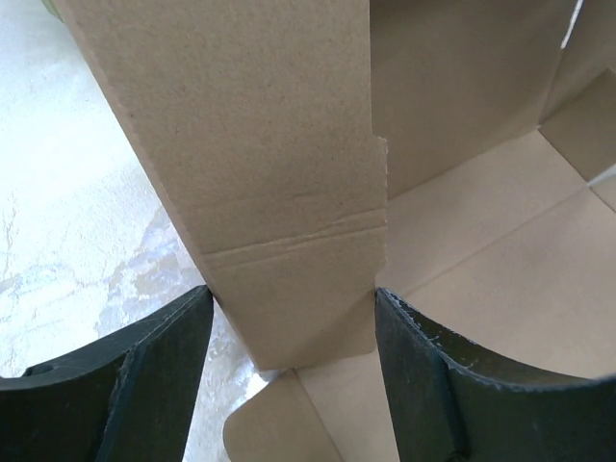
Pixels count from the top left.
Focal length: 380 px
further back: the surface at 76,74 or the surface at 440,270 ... the surface at 76,74
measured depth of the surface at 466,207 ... 261 millimetres
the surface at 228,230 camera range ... 116 millimetres
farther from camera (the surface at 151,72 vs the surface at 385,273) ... the surface at 385,273
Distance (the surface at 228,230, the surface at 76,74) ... 279 millimetres
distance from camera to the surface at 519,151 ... 289 millimetres
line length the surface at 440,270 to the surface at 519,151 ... 129 millimetres
